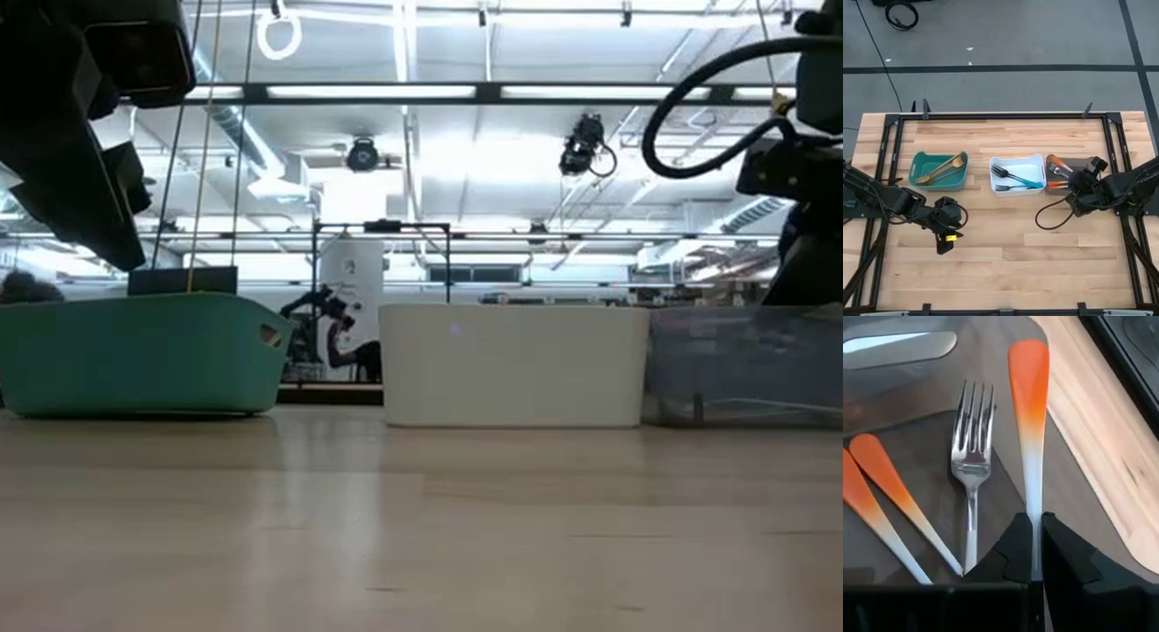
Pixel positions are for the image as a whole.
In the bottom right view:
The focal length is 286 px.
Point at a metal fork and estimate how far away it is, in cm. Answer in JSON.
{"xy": [971, 448], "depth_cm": 19.0}
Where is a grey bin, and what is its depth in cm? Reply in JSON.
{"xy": [899, 430], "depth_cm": 17.9}
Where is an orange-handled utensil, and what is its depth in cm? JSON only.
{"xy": [1029, 387], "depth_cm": 12.9}
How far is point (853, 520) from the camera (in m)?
0.15
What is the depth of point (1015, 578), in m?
0.06
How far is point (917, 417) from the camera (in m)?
0.19
